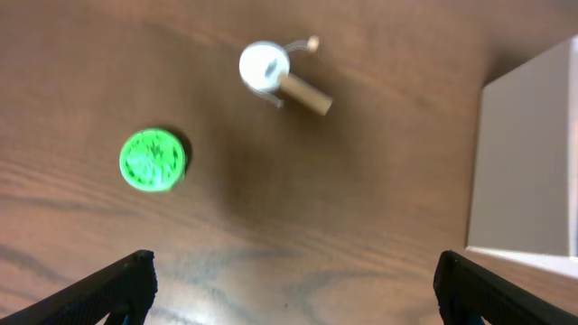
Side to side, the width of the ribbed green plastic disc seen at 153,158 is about 2 inches.
